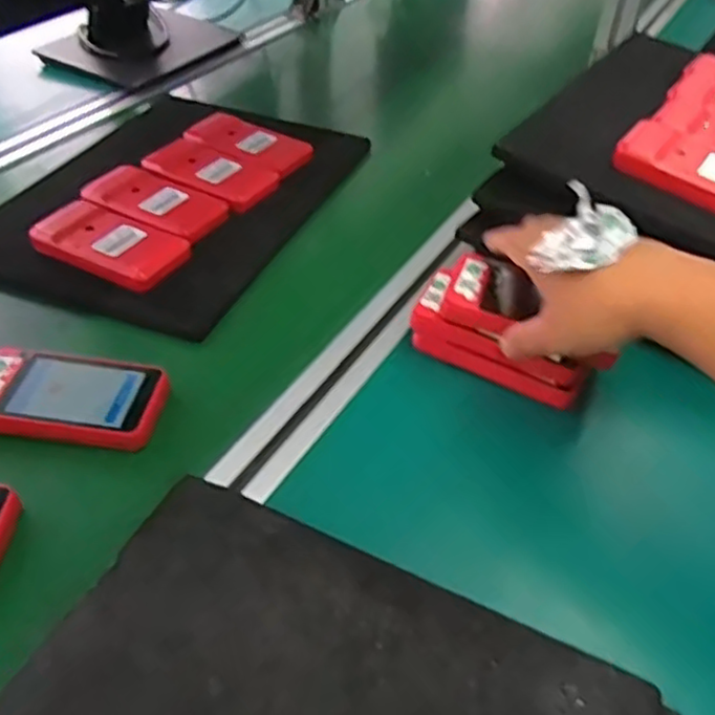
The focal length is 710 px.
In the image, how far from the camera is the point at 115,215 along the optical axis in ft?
1.972

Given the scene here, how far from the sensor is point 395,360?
1.586 feet

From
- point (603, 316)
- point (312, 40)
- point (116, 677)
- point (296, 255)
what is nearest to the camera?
point (116, 677)

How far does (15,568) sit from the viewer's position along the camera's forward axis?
0.407m

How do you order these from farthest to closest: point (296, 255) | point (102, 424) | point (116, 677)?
1. point (296, 255)
2. point (102, 424)
3. point (116, 677)

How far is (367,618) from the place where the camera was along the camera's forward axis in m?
0.330

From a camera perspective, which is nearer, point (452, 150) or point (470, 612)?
point (470, 612)

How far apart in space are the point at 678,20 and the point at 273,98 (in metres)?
0.694

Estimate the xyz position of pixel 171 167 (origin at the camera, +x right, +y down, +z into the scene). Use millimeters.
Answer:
(-174, -178, 667)

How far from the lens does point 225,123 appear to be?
2.390 ft

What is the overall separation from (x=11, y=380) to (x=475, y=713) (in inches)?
13.77

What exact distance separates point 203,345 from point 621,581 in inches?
12.76

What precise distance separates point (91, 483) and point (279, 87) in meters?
0.880

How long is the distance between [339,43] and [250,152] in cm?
87.5

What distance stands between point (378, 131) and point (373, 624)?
4.487 ft

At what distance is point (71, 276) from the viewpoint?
22.32 inches

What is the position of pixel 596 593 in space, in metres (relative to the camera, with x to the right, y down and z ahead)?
(0.139, 0.137, 0.414)

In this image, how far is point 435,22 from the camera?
149.7 centimetres

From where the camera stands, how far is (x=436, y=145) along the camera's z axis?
1602mm

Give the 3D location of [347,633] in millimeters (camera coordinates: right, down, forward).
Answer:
(-5, 126, 324)

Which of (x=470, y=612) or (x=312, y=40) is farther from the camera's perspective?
(x=312, y=40)

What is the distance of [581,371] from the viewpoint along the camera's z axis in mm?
476
